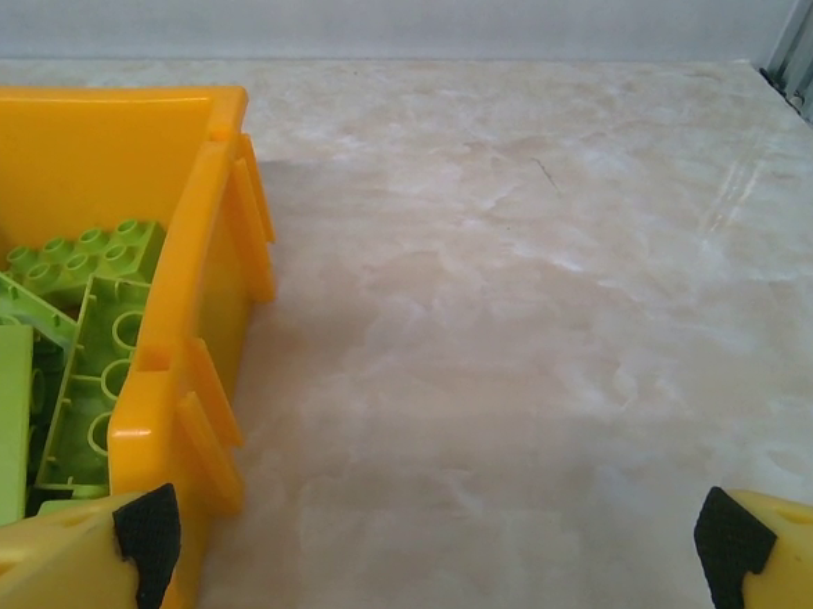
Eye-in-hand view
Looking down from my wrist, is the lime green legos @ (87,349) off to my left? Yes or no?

yes

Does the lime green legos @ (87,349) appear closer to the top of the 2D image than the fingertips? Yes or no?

yes

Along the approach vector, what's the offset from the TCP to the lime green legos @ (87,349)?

3.1 inches

